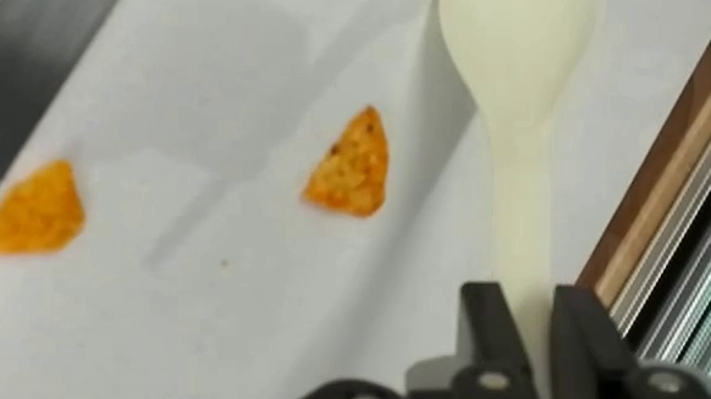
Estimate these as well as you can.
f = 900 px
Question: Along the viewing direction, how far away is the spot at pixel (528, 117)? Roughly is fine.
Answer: approx. 19 centimetres

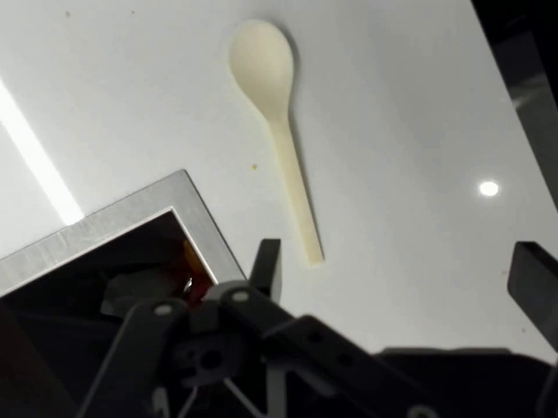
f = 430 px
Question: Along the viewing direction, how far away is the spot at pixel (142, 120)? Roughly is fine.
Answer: approx. 26 centimetres

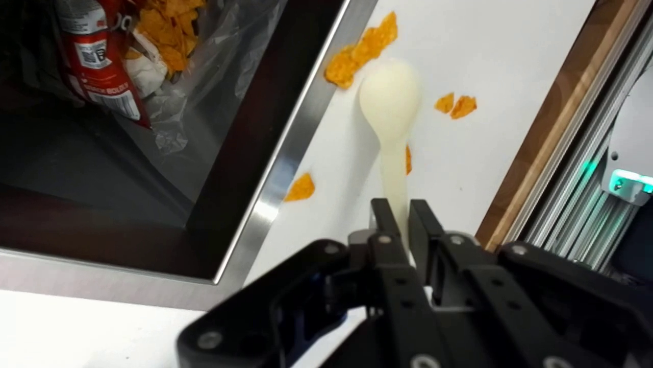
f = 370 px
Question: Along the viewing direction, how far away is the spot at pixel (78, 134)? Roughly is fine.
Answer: approx. 44 centimetres

